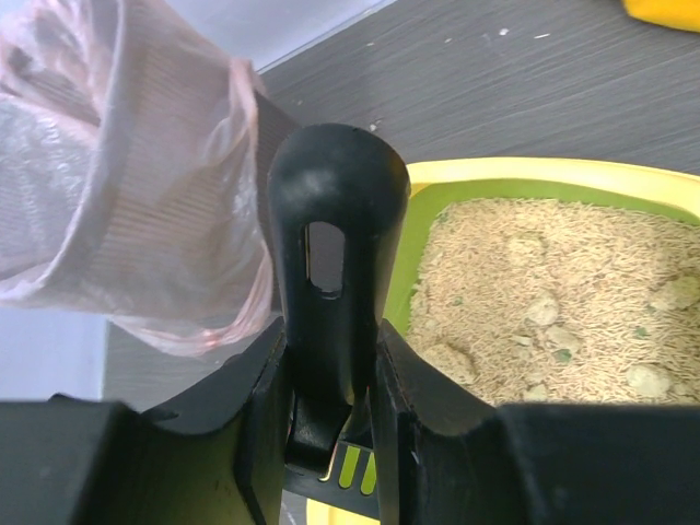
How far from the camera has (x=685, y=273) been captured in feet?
1.053

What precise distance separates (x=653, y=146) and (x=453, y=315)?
0.682 ft

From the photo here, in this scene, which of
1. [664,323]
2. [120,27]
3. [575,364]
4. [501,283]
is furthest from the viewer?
[501,283]

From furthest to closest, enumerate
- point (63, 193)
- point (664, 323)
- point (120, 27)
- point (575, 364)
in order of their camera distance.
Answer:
1. point (63, 193)
2. point (575, 364)
3. point (664, 323)
4. point (120, 27)

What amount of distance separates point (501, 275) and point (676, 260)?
11.9 centimetres

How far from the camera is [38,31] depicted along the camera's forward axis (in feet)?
1.280

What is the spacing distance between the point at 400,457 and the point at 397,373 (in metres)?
0.026

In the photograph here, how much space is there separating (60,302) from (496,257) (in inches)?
13.00

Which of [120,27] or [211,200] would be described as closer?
[120,27]

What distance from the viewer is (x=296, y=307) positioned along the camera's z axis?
10.2cm

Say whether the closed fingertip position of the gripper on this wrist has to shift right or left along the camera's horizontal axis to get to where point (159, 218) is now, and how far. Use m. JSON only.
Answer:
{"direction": "left", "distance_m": 0.124}

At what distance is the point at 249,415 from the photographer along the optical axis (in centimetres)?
7.5

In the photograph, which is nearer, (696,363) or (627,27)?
(696,363)

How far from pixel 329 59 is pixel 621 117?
0.360 m

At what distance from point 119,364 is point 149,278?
0.512m

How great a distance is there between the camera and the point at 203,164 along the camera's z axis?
0.336 meters

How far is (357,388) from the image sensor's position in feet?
0.408

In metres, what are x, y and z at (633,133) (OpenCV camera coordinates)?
(0.231, -0.104, 0.388)

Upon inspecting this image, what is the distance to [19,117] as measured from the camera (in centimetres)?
43.6

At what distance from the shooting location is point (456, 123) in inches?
19.10

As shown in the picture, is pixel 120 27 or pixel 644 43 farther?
pixel 644 43

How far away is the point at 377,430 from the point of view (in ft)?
0.350

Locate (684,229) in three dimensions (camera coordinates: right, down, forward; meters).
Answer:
(0.225, -0.022, 0.321)

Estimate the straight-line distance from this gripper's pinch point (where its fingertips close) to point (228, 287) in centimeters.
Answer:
26.1

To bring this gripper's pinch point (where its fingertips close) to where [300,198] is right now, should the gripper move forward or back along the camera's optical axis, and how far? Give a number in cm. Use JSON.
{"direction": "back", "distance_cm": 6.8}

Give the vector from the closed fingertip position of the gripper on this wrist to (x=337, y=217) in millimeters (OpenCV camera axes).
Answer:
(4, -28, -68)

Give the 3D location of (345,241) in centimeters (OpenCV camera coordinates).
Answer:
(-0.1, -0.4, 8.6)
